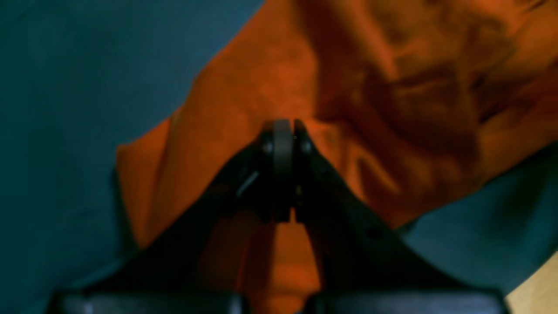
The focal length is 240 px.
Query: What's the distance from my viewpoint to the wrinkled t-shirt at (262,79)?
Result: 17.1 centimetres
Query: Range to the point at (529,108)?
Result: 15.4 centimetres
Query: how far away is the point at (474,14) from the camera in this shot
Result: 15.8 centimetres
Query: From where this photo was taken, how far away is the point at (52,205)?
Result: 17.8 centimetres
